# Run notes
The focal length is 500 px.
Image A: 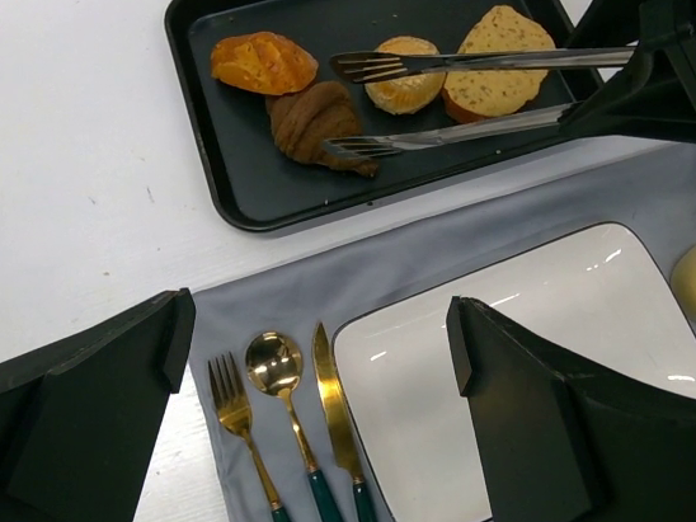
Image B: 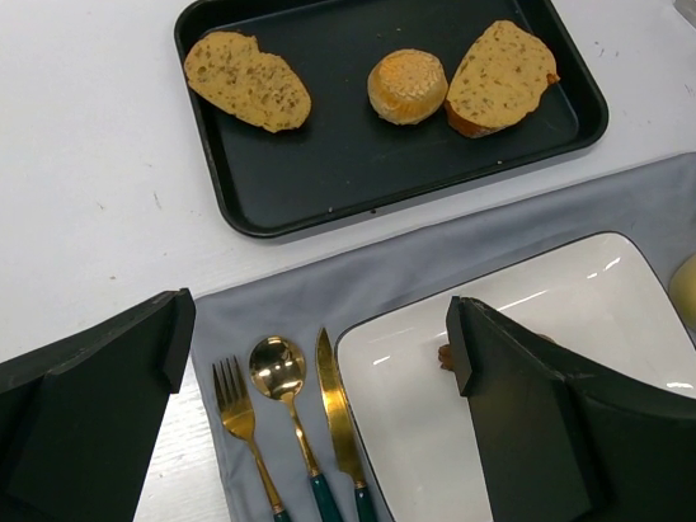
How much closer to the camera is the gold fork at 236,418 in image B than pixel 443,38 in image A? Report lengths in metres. 0.091 m
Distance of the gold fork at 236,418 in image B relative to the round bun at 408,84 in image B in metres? 0.294 m
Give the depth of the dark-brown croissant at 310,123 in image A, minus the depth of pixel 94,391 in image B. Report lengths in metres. 0.279 m
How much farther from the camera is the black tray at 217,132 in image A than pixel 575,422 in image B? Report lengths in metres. 0.340 m
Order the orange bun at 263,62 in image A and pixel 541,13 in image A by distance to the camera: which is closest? the orange bun at 263,62 in image A
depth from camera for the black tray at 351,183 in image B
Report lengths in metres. 0.421 m
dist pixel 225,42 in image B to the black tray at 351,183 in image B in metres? 0.156 m
